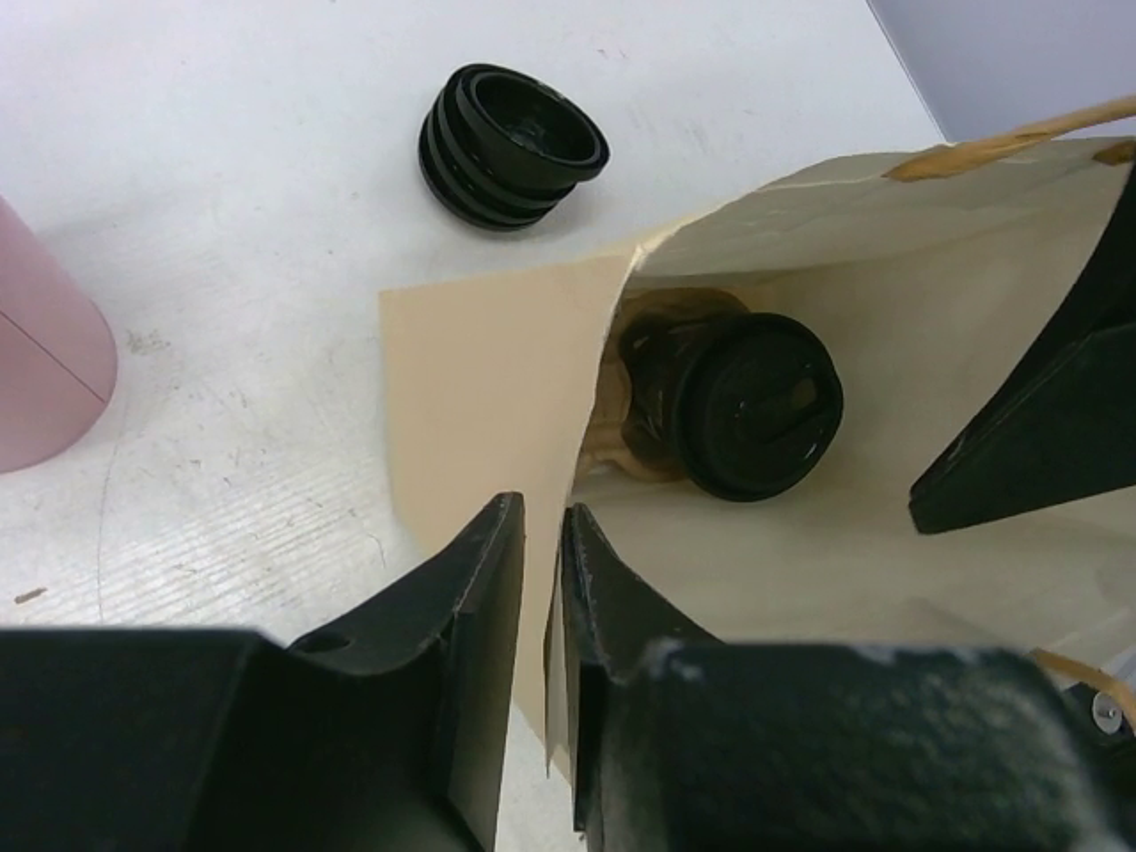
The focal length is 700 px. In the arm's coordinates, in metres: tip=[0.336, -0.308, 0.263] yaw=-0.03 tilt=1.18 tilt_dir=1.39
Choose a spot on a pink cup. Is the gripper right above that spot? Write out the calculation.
Pink cup: at (36, 348)
Spot straight below the gripper: (401, 577)
Error right in the picture ≈ -0.151 m
Error up in the picture ≈ 0.072 m
Picture right, in the arm's axes = (cos(yaw), sin(yaw)) = (cos(-0.03), sin(-0.03)) = (1.000, -0.030)
Picture up, in the arm's axes = (-sin(yaw), cos(yaw)) = (0.030, 1.000)
Move = error right × picture right + error up × picture up = -0.151 × (1.000, -0.030) + 0.072 × (0.030, 1.000) = (-0.149, 0.077) m
New position = tip + move = (0.336, -0.308) + (-0.149, 0.077) = (0.187, -0.231) m
Distance to move = √((-0.149)² + 0.077²) = 0.168 m
Lined up (within 0.02 m)? 0.168 ≥ 0.02, so no
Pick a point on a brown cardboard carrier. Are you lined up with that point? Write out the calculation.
Brown cardboard carrier: at (625, 426)
Spot straight below the gripper: (401, 577)
Error right in the picture ≈ 0.093 m
Error up in the picture ≈ 0.072 m
Picture right, in the arm's axes = (cos(yaw), sin(yaw)) = (cos(-0.03), sin(-0.03)) = (1.000, -0.030)
Picture up, in the arm's axes = (-sin(yaw), cos(yaw)) = (0.030, 1.000)
Move = error right × picture right + error up × picture up = 0.093 × (1.000, -0.030) + 0.072 × (0.030, 1.000) = (0.095, 0.069) m
New position = tip + move = (0.336, -0.308) + (0.095, 0.069) = (0.431, -0.239) m
Distance to move = √(0.095² + 0.069²) = 0.117 m
Lined up (within 0.02 m)? 0.117 ≥ 0.02, so no
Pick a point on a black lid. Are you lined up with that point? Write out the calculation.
Black lid: at (755, 405)
Spot straight below the gripper: (401, 577)
Error right in the picture ≈ 0.126 m
Error up in the picture ≈ 0.069 m
Picture right, in the arm's axes = (cos(yaw), sin(yaw)) = (cos(-0.03), sin(-0.03)) = (1.000, -0.030)
Picture up, in the arm's axes = (-sin(yaw), cos(yaw)) = (0.030, 1.000)
Move = error right × picture right + error up × picture up = 0.126 × (1.000, -0.030) + 0.069 × (0.030, 1.000) = (0.128, 0.065) m
New position = tip + move = (0.336, -0.308) + (0.128, 0.065) = (0.464, -0.243) m
Distance to move = √(0.128² + 0.065²) = 0.144 m
Lined up (within 0.02 m)? 0.144 ≥ 0.02, so no
